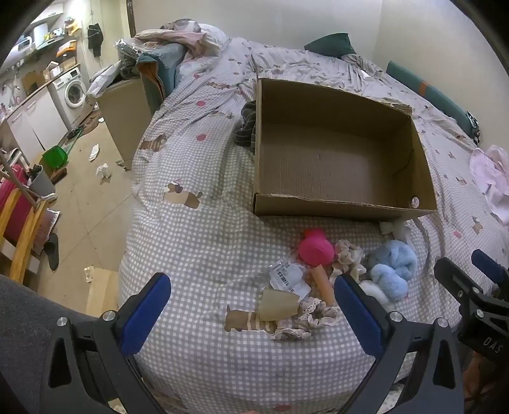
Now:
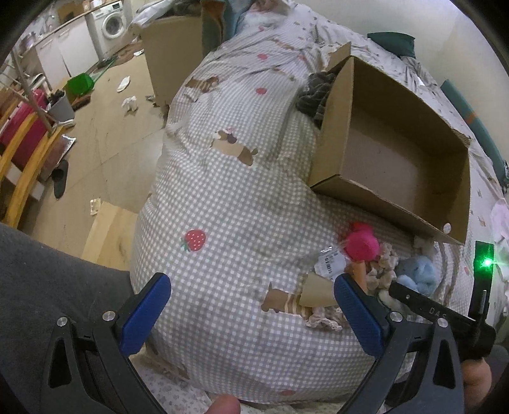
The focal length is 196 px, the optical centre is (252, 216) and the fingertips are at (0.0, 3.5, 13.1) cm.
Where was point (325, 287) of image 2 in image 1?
[285, 299]
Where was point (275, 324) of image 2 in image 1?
[240, 342]
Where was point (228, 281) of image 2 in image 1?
[192, 311]
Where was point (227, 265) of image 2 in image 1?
[189, 297]
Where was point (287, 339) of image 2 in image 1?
[256, 354]
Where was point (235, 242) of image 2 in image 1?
[192, 276]
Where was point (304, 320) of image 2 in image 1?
[270, 334]
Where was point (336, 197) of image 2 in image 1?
[281, 214]
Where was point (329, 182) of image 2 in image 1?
[258, 202]
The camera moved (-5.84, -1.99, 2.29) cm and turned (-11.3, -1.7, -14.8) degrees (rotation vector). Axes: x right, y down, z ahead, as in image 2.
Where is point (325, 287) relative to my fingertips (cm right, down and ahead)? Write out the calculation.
Match in image 1: (285, 299)
Lens distortion: too large to triangulate
Estimated depth ≈ 19.6 cm
Right of the camera ≈ 8.1 cm
Down from the camera ≈ 7.8 cm
Offset = (right, down, depth) - fingertips = (8.1, 7.8, 19.6) - (0.0, 3.5, 13.1) = (8.1, 4.3, 6.5) cm
Is that point where the fingertips would close? no
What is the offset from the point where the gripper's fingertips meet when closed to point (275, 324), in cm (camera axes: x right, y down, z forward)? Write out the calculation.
Match in image 1: (240, 342)
Lens distortion: too large to triangulate
Estimated depth ≈ 17.7 cm
Right of the camera ≈ 2.4 cm
Down from the camera ≈ 10.9 cm
Offset = (right, down, depth) - fingertips = (2.4, 10.9, 17.7) - (0.0, 3.5, 13.1) = (2.4, 7.4, 4.6) cm
Is that point where the fingertips would close? no
